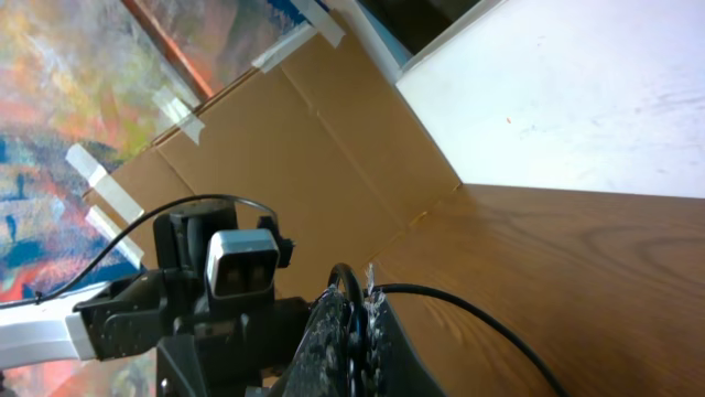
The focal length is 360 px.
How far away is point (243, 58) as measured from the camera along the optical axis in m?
0.93

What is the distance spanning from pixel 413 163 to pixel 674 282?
0.68 metres

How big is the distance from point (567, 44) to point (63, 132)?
106.3cm

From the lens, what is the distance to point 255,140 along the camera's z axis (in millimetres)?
937

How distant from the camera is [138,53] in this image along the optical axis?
2.890 feet

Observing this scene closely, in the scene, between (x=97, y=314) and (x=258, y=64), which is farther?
(x=258, y=64)

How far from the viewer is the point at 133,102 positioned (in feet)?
2.90

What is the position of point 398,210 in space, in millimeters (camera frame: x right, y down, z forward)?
(140, 40, 1022)

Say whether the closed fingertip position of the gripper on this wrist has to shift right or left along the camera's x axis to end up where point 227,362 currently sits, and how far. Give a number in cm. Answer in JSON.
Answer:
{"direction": "left", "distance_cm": 8.5}

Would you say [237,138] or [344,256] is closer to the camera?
[237,138]

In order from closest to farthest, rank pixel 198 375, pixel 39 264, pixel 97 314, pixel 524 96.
pixel 198 375, pixel 97 314, pixel 524 96, pixel 39 264

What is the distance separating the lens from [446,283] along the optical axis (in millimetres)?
667

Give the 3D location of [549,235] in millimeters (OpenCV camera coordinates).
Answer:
(333, 65, 591)

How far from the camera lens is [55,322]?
304 millimetres

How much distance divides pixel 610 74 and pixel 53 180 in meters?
1.14

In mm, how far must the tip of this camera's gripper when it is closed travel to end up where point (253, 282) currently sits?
171

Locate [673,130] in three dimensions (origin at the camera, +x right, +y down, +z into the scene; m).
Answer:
(0.395, -0.080, 0.431)

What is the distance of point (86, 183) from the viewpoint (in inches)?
34.43

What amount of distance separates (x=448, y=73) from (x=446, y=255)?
0.38m

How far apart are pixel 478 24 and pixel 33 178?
1043 mm

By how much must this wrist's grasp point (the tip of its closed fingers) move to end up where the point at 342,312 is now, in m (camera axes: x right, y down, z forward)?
(-0.001, -0.008, -0.013)

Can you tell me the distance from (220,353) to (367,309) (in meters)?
0.21

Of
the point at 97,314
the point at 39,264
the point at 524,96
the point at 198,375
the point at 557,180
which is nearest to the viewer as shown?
the point at 198,375

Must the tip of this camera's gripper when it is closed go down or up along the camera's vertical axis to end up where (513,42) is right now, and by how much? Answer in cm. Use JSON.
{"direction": "up", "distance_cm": 27.5}

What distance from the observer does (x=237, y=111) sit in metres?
0.93

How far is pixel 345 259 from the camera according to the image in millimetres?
1004

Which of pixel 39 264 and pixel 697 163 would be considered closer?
pixel 697 163
